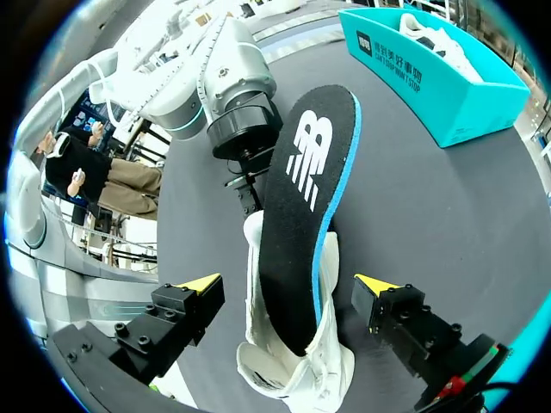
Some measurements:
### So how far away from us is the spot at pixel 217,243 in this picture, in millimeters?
Roughly 303 mm.

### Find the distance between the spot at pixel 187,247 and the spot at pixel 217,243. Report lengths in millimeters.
About 94 mm.

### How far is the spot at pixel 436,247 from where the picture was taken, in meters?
It's about 0.174 m away.

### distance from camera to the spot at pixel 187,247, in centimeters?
33.5 cm.

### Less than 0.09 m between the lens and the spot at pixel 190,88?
no

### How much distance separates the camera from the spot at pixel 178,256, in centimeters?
It's 33.9 cm away.

